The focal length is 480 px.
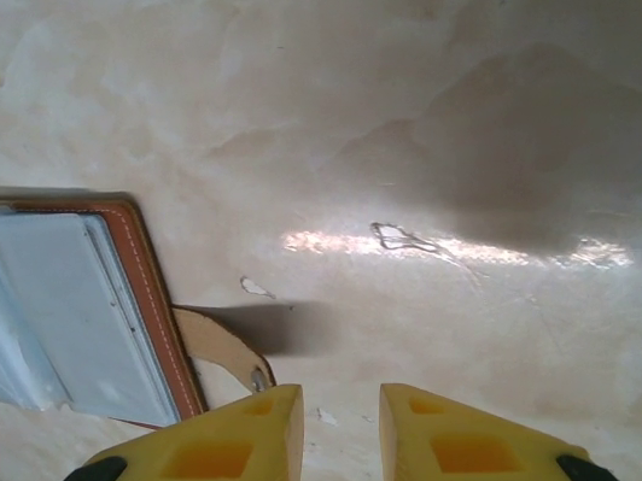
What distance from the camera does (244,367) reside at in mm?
162

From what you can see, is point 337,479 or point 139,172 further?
point 337,479

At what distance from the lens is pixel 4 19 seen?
0.142m

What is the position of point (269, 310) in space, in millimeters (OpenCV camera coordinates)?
(-16, 22, 154)

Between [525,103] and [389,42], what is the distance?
32mm

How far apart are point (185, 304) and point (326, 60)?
0.330 feet

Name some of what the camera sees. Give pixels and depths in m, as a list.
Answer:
- card holder [62,318]: 0.182 m

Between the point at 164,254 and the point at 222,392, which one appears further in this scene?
the point at 222,392

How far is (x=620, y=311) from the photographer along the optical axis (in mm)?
108

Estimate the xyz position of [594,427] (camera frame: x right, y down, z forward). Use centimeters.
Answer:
(7.4, 5.1, 12.6)

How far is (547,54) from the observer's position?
90 millimetres

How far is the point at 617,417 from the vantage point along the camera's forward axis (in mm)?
121

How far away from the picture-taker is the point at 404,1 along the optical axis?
9.6cm

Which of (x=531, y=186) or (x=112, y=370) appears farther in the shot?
(x=112, y=370)

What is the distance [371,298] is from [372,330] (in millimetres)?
12

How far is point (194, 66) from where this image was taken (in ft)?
0.406

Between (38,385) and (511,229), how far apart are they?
20.9 cm

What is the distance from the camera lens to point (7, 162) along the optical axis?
0.566ft
